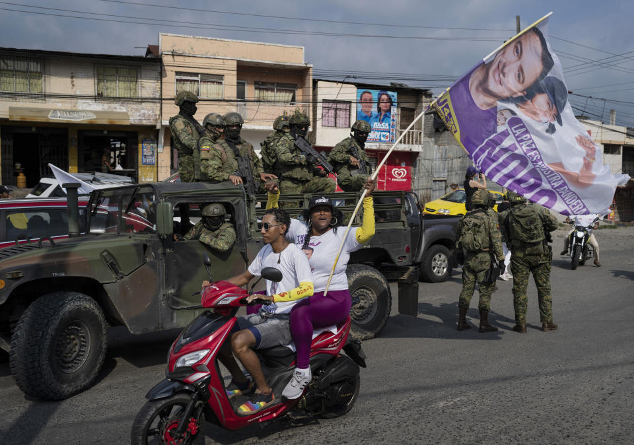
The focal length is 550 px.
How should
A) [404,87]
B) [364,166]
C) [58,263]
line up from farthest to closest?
[404,87], [364,166], [58,263]

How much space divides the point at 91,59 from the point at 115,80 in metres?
1.41

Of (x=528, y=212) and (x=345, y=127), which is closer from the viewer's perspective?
(x=528, y=212)

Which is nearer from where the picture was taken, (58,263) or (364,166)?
(58,263)

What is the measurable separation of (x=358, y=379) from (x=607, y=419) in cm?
204

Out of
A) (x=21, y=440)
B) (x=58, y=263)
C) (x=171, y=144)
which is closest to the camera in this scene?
(x=21, y=440)

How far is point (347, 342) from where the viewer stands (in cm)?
470

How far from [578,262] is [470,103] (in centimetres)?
964

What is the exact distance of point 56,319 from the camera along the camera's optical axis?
495 centimetres

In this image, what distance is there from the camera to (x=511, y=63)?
18.6ft

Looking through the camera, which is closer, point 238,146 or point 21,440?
point 21,440

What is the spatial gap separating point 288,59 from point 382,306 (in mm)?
25616

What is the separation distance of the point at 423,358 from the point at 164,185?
3.55 metres

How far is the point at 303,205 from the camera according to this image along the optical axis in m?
7.34

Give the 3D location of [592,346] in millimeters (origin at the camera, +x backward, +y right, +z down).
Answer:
(-6734, 3399, 1530)

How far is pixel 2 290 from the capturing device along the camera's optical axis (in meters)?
4.88

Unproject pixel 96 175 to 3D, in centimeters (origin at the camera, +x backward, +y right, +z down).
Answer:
(-1595, -644, -136)

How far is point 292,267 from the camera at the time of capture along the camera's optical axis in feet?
14.2

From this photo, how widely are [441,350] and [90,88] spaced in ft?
79.2

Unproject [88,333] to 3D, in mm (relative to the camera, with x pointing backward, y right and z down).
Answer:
(-5262, -2203, 1068)

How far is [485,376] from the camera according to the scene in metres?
5.63

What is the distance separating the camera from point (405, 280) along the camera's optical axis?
7164mm

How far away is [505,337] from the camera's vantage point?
7.35 meters
